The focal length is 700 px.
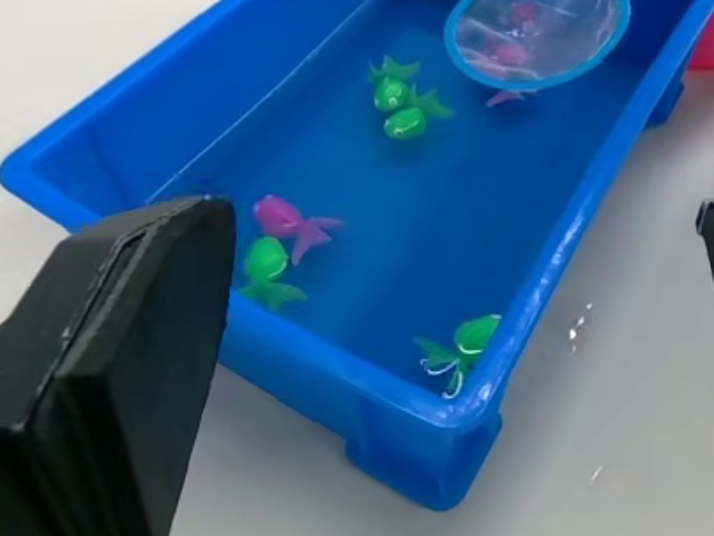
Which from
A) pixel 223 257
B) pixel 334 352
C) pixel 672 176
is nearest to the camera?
pixel 223 257

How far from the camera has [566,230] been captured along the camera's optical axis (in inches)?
9.21

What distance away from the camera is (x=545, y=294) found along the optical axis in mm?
220

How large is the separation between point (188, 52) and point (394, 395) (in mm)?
189

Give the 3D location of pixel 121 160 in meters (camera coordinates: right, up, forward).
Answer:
(-0.096, 0.044, 0.296)

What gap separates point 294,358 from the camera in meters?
0.215

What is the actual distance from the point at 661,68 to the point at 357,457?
20.0 centimetres

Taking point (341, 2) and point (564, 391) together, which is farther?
point (341, 2)

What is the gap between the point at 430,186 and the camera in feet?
1.094

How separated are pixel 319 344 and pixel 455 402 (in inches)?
1.73

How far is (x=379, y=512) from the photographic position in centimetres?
25.7

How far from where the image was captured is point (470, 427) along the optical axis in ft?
0.645

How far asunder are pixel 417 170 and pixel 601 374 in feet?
0.425

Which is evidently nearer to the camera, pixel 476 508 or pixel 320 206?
pixel 476 508

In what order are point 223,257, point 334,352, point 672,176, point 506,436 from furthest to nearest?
point 672,176 → point 506,436 → point 334,352 → point 223,257

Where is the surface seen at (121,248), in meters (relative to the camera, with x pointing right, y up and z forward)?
(-0.024, 0.002, 0.073)

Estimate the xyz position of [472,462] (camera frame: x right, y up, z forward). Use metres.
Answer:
(0.042, -0.070, 0.251)

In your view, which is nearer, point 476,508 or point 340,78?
point 476,508

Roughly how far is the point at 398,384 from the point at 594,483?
0.354ft

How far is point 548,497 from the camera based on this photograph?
25.7 centimetres

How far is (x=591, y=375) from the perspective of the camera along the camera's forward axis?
0.285 metres

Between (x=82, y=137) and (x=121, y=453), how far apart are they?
0.788ft

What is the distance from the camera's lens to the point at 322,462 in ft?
0.879
